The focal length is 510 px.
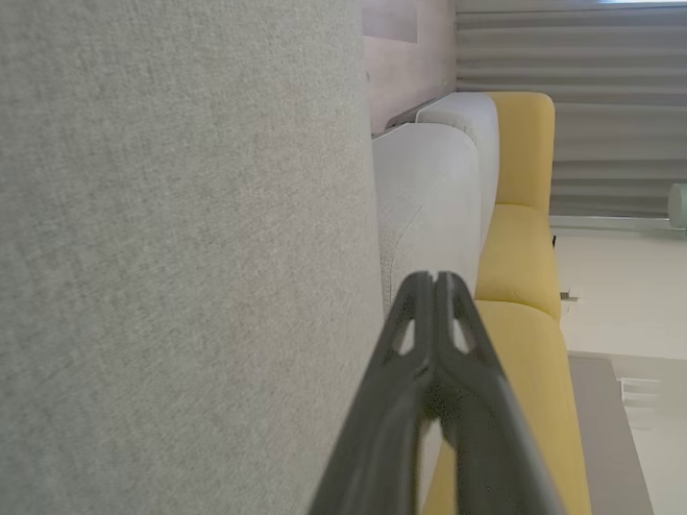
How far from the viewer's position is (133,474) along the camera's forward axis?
0.550 feet

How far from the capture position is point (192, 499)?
19.4 cm

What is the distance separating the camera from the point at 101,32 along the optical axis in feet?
0.484

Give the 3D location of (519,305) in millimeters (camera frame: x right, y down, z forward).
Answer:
(606, 168, 1689)

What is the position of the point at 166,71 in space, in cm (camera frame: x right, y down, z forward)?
(-5.5, -5.9, 17.0)

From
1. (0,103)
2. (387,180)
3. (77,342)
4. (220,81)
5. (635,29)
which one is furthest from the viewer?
(635,29)

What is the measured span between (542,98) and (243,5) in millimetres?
2767

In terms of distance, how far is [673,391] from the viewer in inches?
72.07

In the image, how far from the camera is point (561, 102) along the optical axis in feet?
10.827

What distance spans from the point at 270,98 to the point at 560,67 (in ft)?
11.712

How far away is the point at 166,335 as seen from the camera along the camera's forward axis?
0.177 metres

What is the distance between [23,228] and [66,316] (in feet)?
0.083

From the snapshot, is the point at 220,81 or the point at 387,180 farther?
the point at 387,180

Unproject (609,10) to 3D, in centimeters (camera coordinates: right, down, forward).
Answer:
(171.5, -161.4, 302.1)

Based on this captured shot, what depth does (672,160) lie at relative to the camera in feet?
10.500

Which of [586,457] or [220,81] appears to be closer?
[220,81]

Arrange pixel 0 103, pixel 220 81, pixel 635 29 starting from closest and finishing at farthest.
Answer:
pixel 0 103
pixel 220 81
pixel 635 29

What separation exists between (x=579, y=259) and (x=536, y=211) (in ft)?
1.418

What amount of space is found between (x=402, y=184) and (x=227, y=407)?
0.684 meters

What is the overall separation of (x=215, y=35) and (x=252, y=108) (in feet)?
0.109

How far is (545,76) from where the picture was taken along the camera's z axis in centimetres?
328.3

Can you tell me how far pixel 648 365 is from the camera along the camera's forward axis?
1833 millimetres
